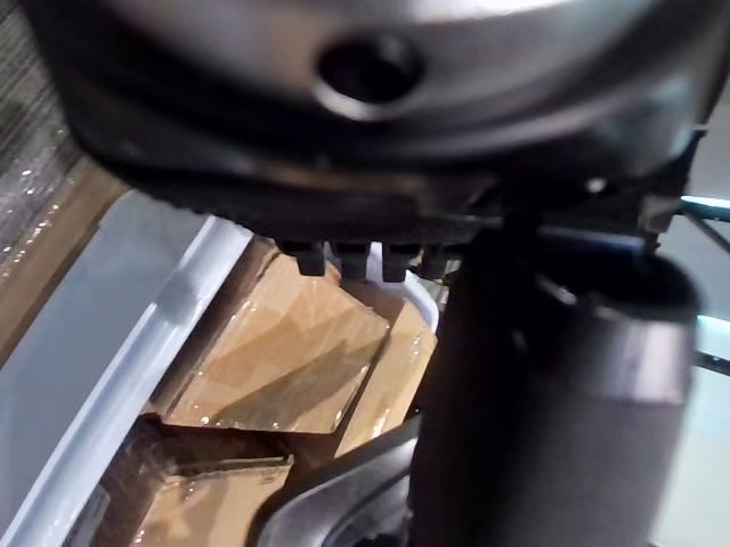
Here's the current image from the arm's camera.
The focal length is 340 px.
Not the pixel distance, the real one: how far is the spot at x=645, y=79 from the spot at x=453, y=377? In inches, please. 2.0
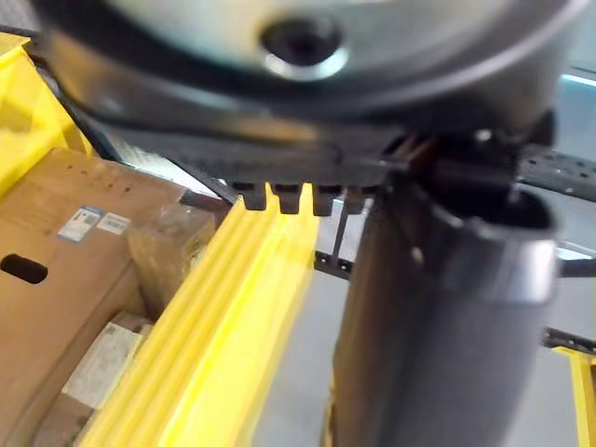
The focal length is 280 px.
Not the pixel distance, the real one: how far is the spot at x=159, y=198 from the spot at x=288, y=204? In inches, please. 17.2
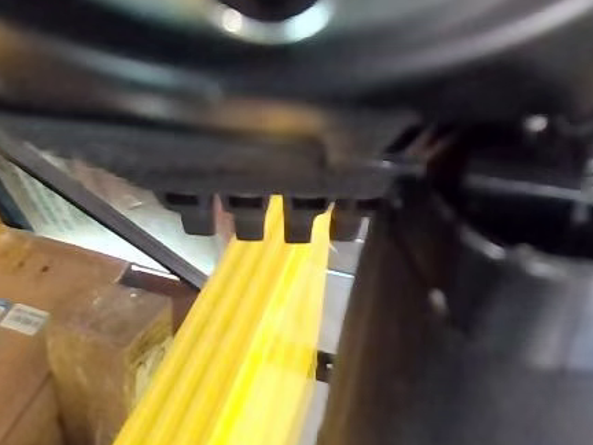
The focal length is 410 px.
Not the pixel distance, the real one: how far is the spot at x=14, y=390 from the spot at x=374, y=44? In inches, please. 18.1
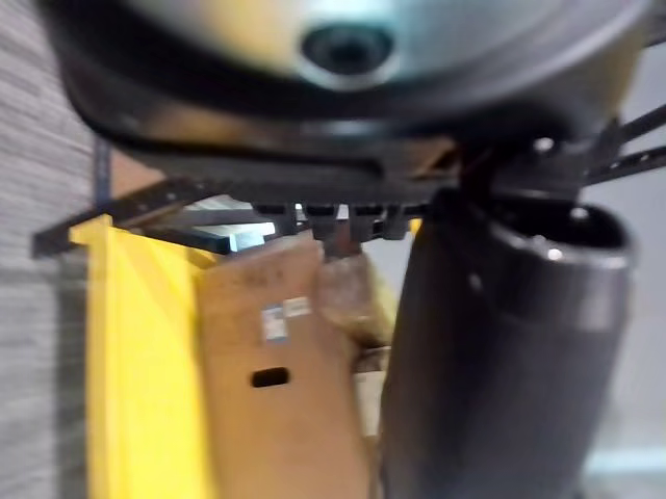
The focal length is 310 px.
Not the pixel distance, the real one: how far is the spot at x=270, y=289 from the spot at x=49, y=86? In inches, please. 28.1
